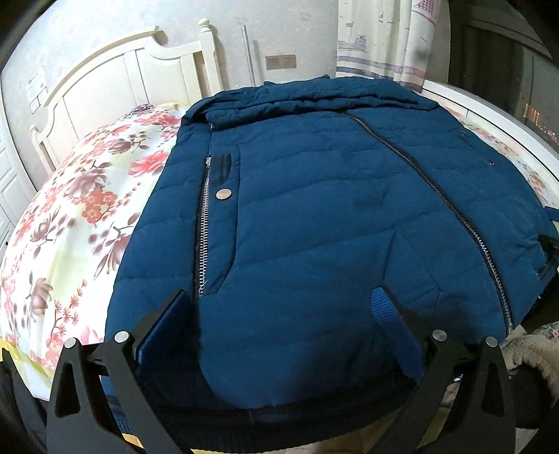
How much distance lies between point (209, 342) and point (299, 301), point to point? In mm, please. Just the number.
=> 52
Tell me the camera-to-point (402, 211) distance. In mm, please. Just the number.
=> 144
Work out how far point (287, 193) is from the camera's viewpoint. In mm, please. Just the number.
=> 163
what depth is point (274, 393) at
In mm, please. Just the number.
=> 76
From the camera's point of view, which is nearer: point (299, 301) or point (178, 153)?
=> point (299, 301)
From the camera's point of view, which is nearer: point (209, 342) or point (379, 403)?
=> point (379, 403)
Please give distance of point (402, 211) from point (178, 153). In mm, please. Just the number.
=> 266
